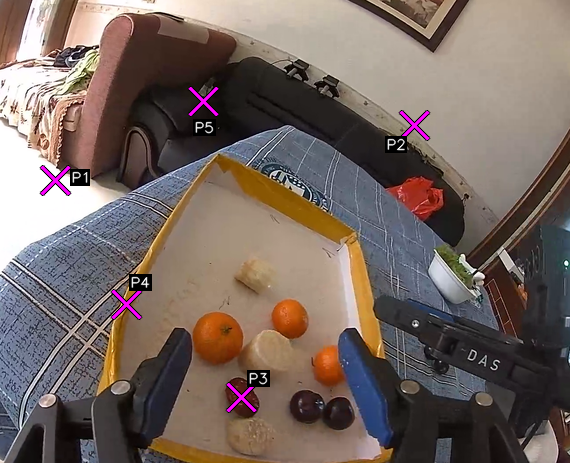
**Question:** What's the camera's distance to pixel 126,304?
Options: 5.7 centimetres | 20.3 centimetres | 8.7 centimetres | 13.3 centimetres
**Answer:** 13.3 centimetres

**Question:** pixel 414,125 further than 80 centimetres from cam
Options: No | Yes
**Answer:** Yes

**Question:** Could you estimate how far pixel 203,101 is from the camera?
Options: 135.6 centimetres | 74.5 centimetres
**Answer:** 135.6 centimetres

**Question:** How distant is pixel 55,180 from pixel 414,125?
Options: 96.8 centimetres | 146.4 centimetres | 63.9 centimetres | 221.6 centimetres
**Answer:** 221.6 centimetres

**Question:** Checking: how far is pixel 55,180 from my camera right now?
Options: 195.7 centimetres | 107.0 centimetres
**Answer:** 107.0 centimetres

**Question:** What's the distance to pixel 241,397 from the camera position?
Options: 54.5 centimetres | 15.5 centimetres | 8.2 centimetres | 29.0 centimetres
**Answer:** 15.5 centimetres

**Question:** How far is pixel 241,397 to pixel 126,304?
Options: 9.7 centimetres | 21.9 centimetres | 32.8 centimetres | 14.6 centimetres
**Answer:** 9.7 centimetres

